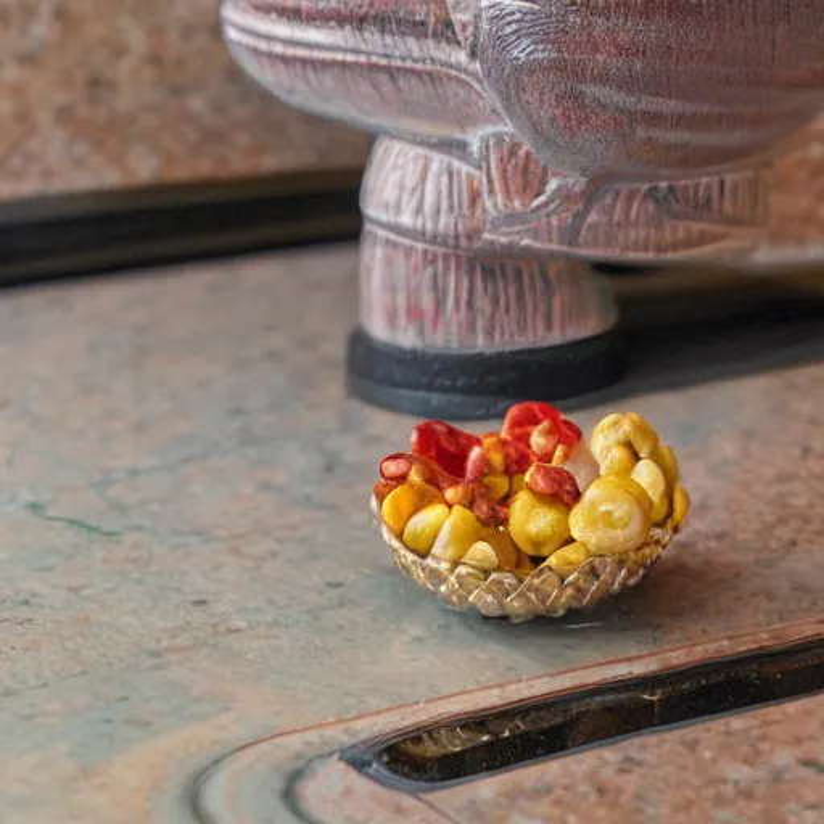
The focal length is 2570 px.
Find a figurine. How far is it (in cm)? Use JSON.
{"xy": [530, 512], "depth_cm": 40.9}
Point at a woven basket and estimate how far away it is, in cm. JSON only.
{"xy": [533, 586], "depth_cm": 40.7}
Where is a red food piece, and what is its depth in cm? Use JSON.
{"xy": [443, 446], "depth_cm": 42.8}
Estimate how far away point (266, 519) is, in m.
0.466
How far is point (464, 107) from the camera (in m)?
0.479
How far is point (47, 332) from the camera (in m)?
0.590
